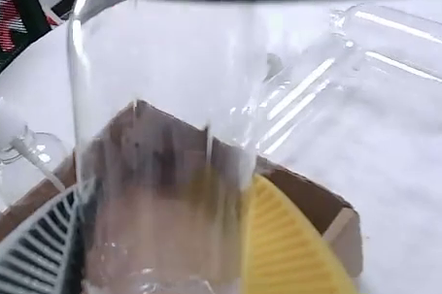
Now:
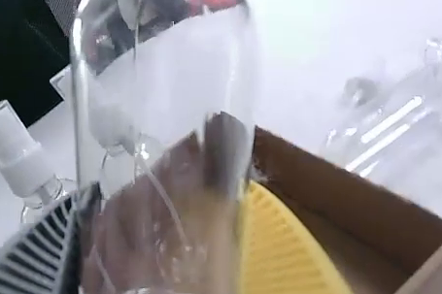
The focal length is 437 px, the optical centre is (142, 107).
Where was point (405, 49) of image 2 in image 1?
[308, 20]
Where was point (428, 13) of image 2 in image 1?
out of view
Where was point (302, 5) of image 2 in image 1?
out of view
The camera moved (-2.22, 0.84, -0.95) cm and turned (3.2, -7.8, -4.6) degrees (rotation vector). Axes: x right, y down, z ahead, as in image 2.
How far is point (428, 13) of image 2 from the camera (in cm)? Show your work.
Same point in image 1: out of view, so can't triangulate
Depth by eye ~ 40.0 cm
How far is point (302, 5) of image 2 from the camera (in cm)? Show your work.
Same point in image 1: out of view, so can't triangulate
Depth by eye ~ 51.0 cm
